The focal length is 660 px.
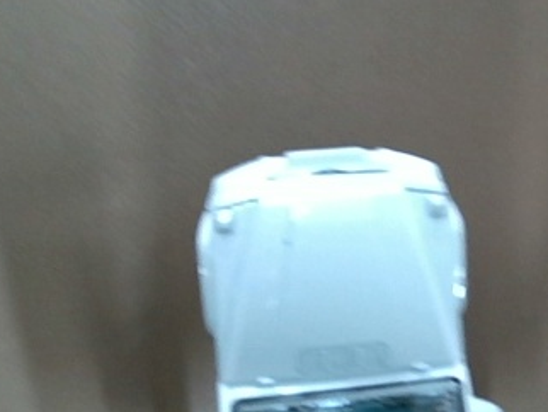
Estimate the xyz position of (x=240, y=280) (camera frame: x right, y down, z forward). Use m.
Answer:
(-0.005, 0.012, 0.112)

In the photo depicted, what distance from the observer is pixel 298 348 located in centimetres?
11.2

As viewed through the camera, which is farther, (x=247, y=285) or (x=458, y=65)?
(x=458, y=65)

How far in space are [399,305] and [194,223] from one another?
0.177 feet

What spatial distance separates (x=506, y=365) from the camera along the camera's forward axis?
0.491ft

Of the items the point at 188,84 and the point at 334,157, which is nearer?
the point at 334,157

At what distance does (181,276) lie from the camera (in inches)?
5.81

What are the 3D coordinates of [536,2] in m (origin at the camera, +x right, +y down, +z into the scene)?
(0.058, -0.045, 0.140)

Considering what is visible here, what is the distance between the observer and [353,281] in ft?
0.360

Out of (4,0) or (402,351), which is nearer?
(402,351)

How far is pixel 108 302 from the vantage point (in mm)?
148

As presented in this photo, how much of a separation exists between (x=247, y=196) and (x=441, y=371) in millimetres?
45

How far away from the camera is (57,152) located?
0.145 metres

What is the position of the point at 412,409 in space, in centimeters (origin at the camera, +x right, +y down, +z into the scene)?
(2.4, 3.6, 11.2)

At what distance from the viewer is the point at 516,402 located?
5.93 inches

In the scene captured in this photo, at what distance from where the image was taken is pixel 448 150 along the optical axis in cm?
14.4

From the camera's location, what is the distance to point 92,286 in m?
0.148

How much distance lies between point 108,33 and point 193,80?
19 mm

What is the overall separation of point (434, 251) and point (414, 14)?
0.057 meters

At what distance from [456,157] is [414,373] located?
5.4 centimetres

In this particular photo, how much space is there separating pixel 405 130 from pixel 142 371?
0.260 ft
